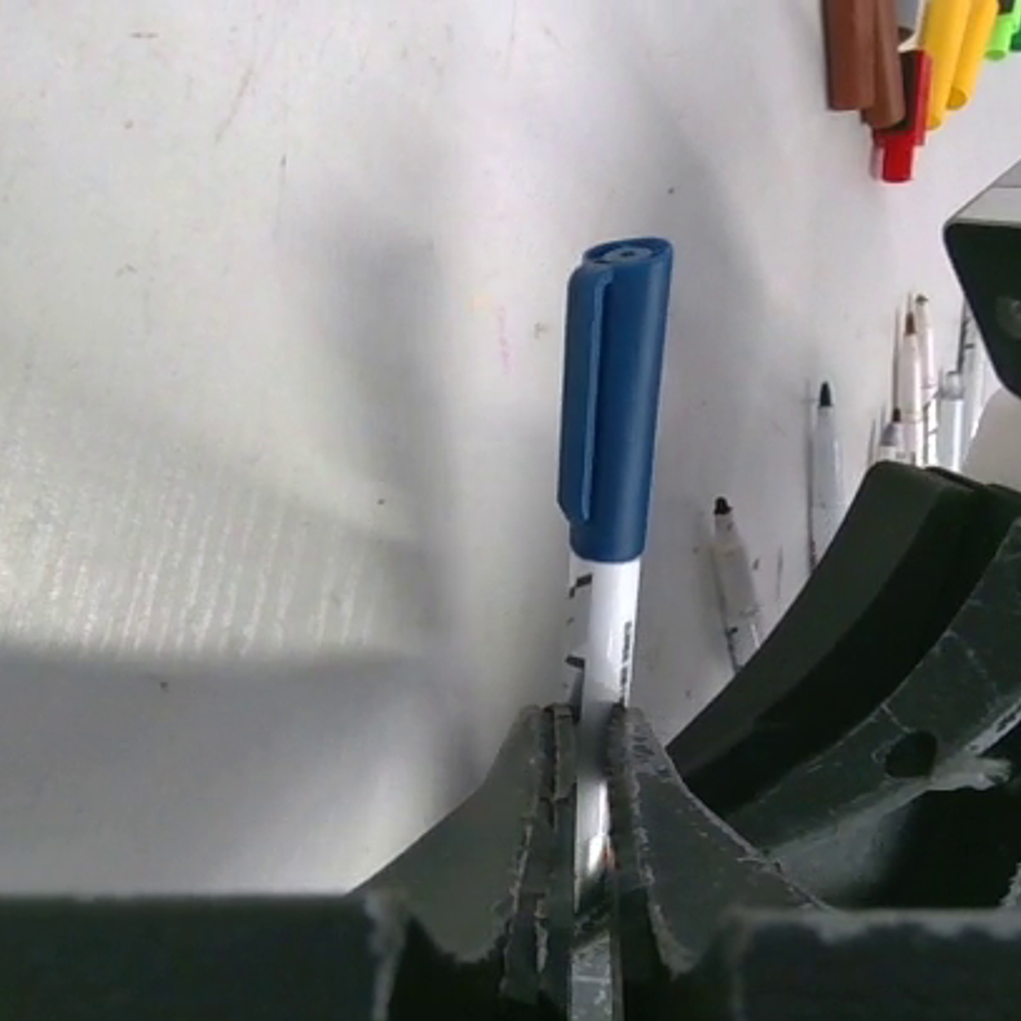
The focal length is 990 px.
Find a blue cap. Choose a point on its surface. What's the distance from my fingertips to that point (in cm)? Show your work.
Where the fingertips would meet: at (596, 731), depth: about 14.9 cm
Blue cap: at (615, 402), depth: about 12.3 cm
Forward = object depth - fingertip depth = 12.3 - 14.9 = -2.6 cm
Right of the fingertips: about 0.2 cm
Down from the fingertips: about -4.4 cm
Distance = sqrt(forward^2 + right^2 + down^2) = sqrt((-2.6)^2 + 0.2^2 + (-4.4)^2) = 5.1 cm
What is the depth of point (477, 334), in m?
0.158
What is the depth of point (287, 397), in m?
0.129
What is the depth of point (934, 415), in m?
0.371
